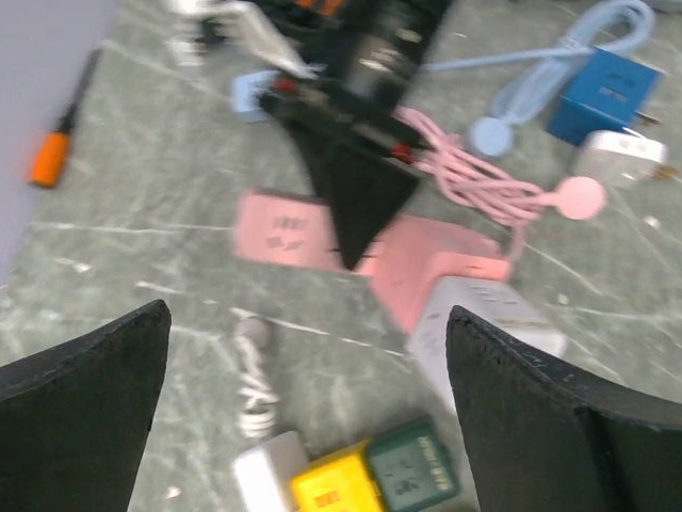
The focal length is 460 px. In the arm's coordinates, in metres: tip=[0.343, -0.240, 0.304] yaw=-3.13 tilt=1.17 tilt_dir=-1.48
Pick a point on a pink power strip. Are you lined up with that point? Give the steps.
Pink power strip: at (426, 250)
Spot straight below the gripper: (383, 362)
Gap right in the picture ≈ 0.042 m
Gap up in the picture ≈ 0.059 m
Picture right, in the arm's axes = (cos(yaw), sin(yaw)) = (cos(-3.13), sin(-3.13)) = (-1.000, -0.012)
Picture up, in the arm's axes = (-sin(yaw), cos(yaw)) = (0.012, -1.000)
Move = gap right · picture right + gap up · picture up = 0.042 · (-1.000, -0.012) + 0.059 · (0.012, -1.000) = (-0.041, -0.060) m
Goal = tip + move = (0.343, -0.240) + (-0.041, -0.060) = (0.302, -0.300) m
Distance to move = √((-0.041)² + (-0.060)²) = 0.073 m
Lined up (within 0.02 m)? 0.073 ≥ 0.02, so no
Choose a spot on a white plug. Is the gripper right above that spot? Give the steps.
White plug: at (621, 159)
Spot straight below the gripper: (383, 362)
Gap right in the picture ≈ 0.204 m
Gap up in the picture ≈ 0.158 m
Picture right, in the arm's axes = (cos(yaw), sin(yaw)) = (cos(-3.13), sin(-3.13)) = (-1.000, -0.012)
Picture up, in the arm's axes = (-sin(yaw), cos(yaw)) = (0.012, -1.000)
Move = gap right · picture right + gap up · picture up = 0.204 · (-1.000, -0.012) + 0.158 · (0.012, -1.000) = (-0.202, -0.160) m
Goal = tip + move = (0.343, -0.240) + (-0.202, -0.160) = (0.141, -0.400) m
Distance to move = √((-0.202)² + (-0.160)²) = 0.258 m
Lined up (within 0.02 m)? 0.258 ≥ 0.02, so no
